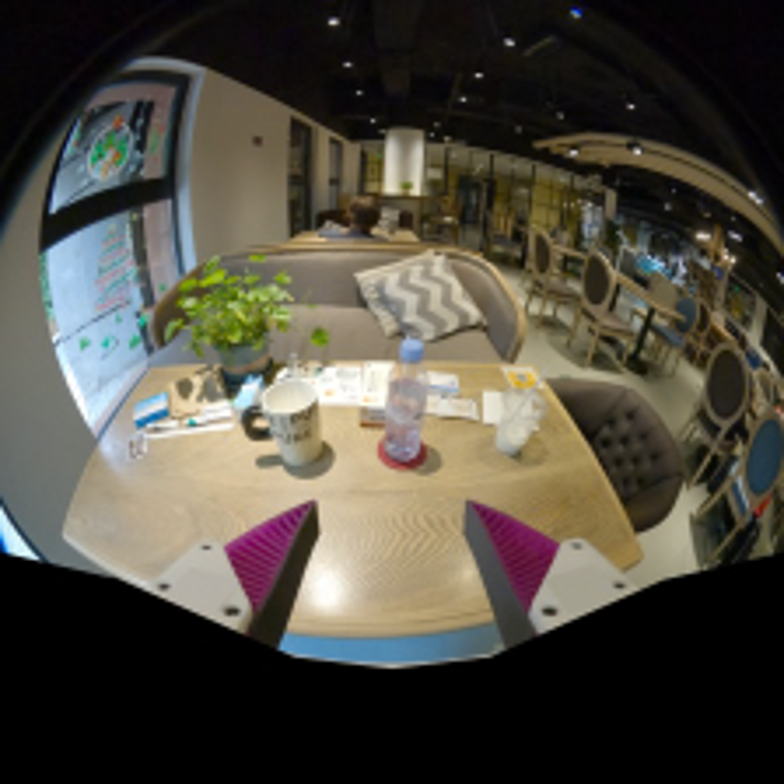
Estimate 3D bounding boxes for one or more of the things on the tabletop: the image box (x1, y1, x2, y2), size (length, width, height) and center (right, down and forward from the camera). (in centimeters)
- white mug: [242, 378, 322, 466], [12.0, 9.2, 12.7], [-17.8, 5.7, 49.6] cm

